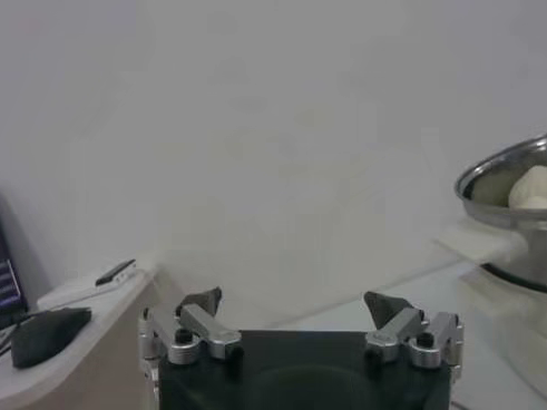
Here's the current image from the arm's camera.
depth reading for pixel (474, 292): 36 centimetres
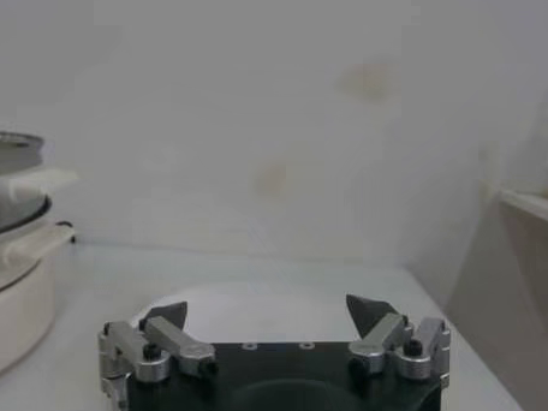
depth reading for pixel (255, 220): 72 centimetres
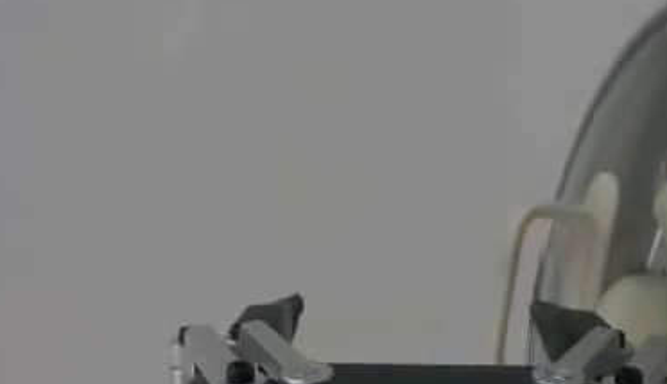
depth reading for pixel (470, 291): 58 centimetres
